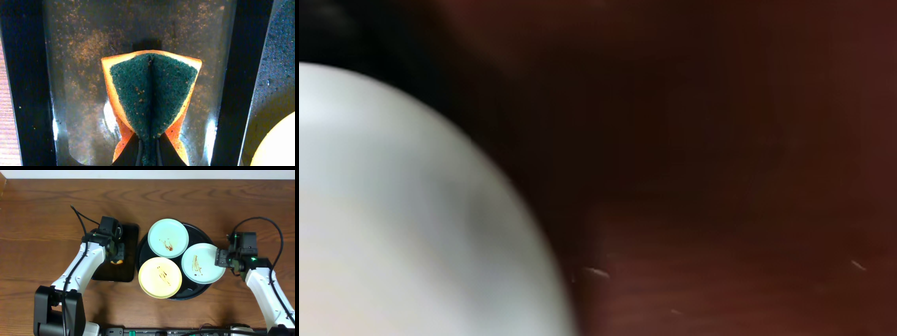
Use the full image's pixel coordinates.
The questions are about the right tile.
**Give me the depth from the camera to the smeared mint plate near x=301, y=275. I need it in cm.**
15.9 centimeters

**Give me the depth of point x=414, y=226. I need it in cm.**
16.1 centimeters

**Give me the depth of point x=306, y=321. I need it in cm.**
15.9 centimeters

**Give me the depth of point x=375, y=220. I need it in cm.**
16.1 centimeters

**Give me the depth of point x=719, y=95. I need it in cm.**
18.5 centimeters

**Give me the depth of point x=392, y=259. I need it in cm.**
16.1 centimeters

